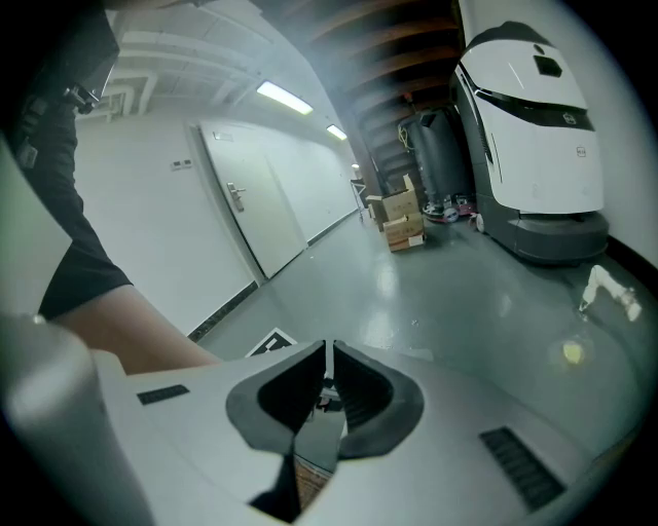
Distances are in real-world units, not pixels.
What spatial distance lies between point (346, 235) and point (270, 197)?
3.785 feet

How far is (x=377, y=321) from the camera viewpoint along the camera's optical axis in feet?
1.993

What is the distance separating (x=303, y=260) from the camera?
1907 mm

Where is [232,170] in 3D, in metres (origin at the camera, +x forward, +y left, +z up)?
(1.404, 1.073, 1.054)

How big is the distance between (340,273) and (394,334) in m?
0.685

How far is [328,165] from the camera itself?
340.8 cm

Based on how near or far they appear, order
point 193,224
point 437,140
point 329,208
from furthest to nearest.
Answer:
point 329,208, point 193,224, point 437,140

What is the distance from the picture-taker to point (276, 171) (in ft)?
6.512

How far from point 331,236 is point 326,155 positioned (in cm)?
241.2

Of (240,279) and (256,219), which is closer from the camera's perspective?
(240,279)

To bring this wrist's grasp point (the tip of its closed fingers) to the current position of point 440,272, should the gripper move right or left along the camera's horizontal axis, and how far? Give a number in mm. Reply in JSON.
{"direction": "right", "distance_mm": 570}

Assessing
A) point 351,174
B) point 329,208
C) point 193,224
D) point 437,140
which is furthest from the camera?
point 351,174

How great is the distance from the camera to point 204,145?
3.679ft

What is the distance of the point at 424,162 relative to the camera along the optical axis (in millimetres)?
1146

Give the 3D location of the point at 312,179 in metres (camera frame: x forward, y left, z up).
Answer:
(2.743, 0.341, 1.641)

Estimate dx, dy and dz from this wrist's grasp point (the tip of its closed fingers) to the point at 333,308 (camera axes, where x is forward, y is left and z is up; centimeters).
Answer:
(69.8, -2.6, -17.7)

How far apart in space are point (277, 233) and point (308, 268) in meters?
0.734

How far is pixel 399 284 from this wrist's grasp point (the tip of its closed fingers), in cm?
75.8

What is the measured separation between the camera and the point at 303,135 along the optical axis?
2677 millimetres

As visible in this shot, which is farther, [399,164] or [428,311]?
[399,164]

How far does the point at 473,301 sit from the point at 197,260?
1.832 metres

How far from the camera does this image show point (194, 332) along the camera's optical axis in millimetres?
998

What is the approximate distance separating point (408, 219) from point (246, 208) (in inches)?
63.03

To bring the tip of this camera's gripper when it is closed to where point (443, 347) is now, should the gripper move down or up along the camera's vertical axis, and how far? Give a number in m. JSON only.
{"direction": "down", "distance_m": 0.201}

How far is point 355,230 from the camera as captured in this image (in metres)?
2.326

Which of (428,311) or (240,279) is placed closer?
(428,311)

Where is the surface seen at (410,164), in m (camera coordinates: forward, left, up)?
(1.938, -1.204, 1.498)
